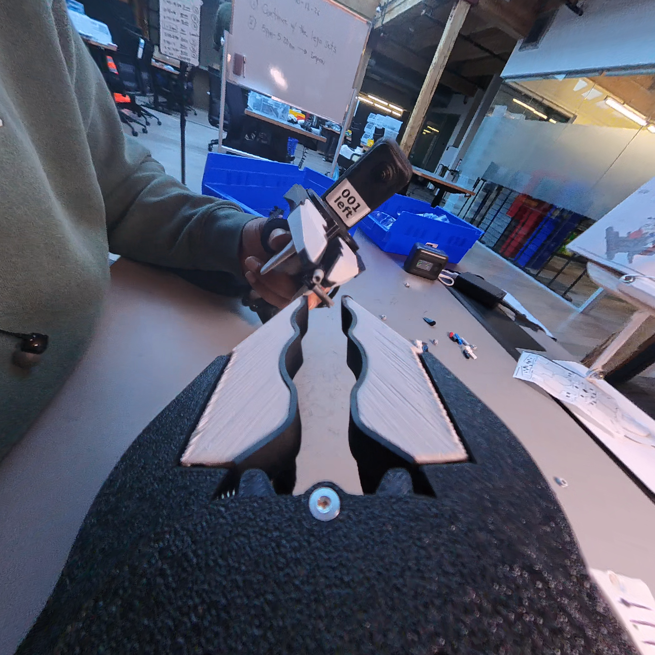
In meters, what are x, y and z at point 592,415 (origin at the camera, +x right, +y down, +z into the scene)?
(0.342, 0.114, 0.355)

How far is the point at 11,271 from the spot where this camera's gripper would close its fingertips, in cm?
18.4

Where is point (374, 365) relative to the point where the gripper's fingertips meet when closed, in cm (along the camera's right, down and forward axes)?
(1.5, 2.7, -6.2)

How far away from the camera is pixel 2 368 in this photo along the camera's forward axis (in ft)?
0.506

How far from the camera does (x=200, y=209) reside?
12.59 inches

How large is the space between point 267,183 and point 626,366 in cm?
212.8

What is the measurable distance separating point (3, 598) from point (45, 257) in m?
0.181

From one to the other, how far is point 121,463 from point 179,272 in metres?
0.332

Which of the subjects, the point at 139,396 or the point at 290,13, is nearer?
the point at 139,396

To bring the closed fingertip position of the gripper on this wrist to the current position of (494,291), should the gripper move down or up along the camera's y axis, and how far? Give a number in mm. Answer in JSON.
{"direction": "up", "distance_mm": 66}

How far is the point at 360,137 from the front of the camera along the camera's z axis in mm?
4093

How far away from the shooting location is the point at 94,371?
0.718 ft

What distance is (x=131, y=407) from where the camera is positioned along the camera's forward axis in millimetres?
206

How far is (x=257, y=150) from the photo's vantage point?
113.25 inches

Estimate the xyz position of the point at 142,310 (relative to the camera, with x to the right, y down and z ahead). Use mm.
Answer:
(-192, -18, 286)

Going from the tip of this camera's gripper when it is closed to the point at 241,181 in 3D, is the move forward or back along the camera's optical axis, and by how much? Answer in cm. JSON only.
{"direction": "forward", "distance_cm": 41.9}

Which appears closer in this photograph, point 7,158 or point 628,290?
point 7,158

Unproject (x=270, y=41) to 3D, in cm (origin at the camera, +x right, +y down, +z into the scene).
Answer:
(-38.7, -192.6, 185.0)

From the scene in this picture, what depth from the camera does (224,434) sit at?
0.225ft

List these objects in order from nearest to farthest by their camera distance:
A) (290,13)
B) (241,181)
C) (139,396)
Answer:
(139,396) → (241,181) → (290,13)

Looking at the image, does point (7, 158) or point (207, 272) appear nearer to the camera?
point (7, 158)

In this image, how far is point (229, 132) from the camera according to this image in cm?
272.4

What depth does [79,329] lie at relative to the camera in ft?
0.701

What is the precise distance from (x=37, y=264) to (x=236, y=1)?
2.529 meters

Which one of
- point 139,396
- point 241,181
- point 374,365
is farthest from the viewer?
point 241,181

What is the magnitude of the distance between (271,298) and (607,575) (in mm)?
275

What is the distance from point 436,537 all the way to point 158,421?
0.224ft
